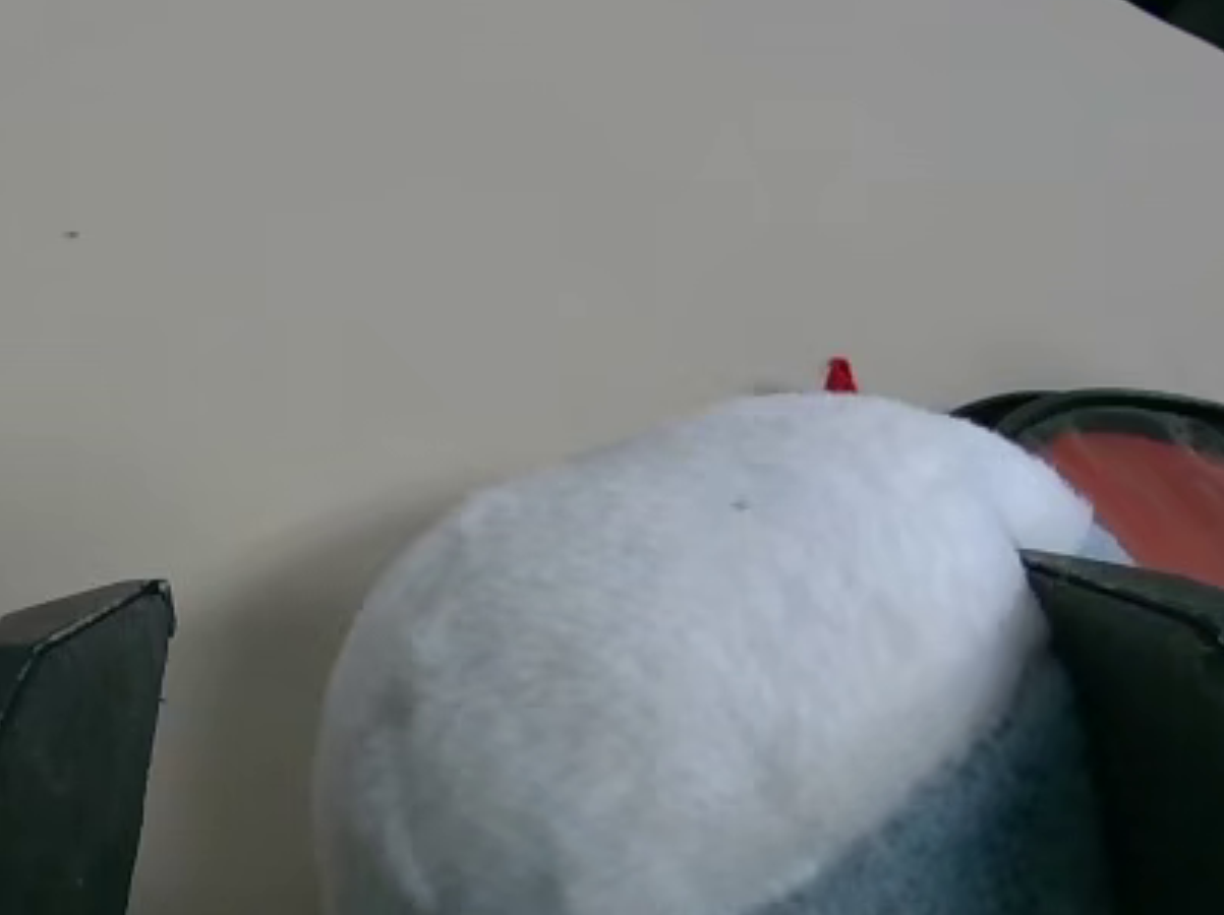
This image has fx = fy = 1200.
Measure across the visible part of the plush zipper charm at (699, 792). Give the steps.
Actual size ≈ 5.8 cm
Endpoints: (314, 805), (1086, 779)
Size in pixels = √((1086 - 314)² + (805 - 779)²) = 772 px
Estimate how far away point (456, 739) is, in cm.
8.4
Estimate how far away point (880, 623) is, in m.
0.087
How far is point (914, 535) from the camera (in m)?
0.093
